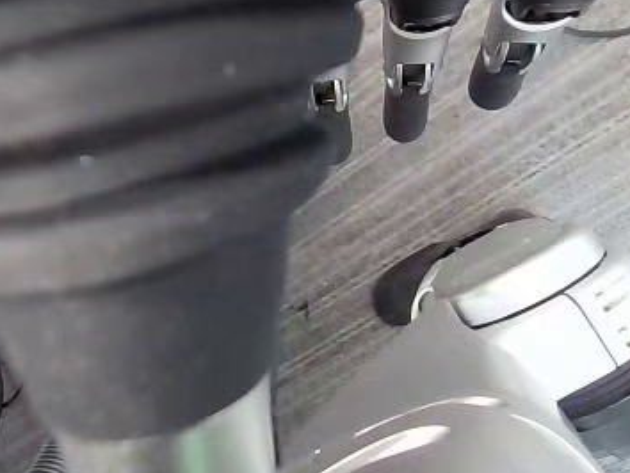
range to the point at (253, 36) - 0.06 m
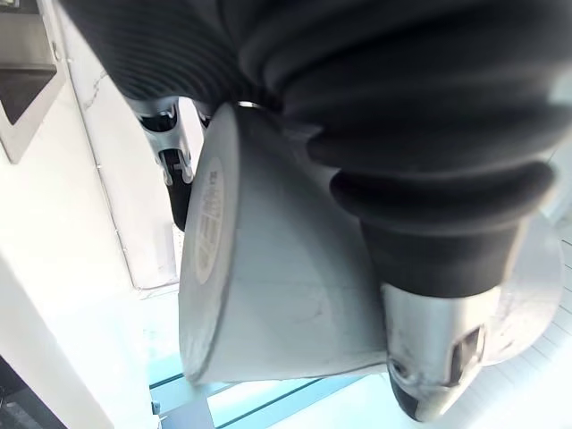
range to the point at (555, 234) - 0.10 m
